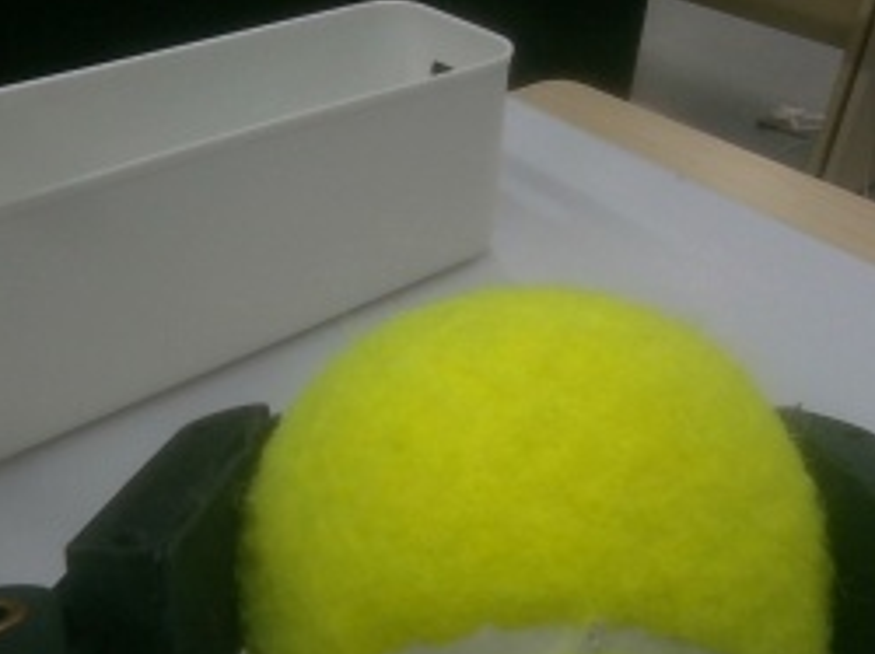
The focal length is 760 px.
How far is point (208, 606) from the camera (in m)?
0.073
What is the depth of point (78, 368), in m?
0.265
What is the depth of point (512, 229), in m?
0.383
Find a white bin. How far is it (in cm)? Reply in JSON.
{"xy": [166, 201], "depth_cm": 25.0}
